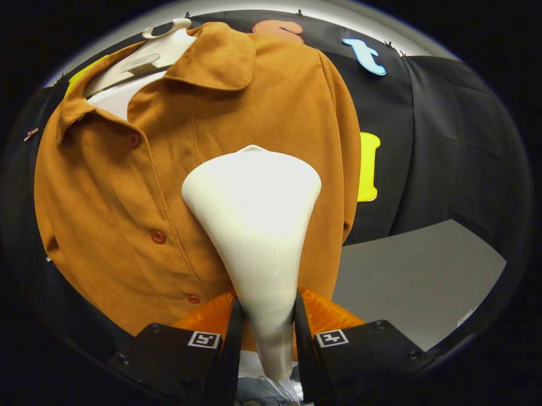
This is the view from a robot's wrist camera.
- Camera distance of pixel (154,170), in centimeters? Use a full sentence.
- In camera coordinates, pixel (154,170) has a depth of 11.9 centimeters.
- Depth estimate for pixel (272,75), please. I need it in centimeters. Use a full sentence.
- Pixel (272,75) lies at roughly 11.6 centimeters from the camera.
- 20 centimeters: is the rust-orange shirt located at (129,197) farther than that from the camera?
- No.
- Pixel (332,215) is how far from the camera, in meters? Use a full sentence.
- In camera coordinates, pixel (332,215) has a depth of 0.158 meters.
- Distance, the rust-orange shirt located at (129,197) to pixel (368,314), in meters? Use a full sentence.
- From the rust-orange shirt located at (129,197) to pixel (368,314) it is 0.318 meters.
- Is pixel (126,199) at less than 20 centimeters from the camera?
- Yes.
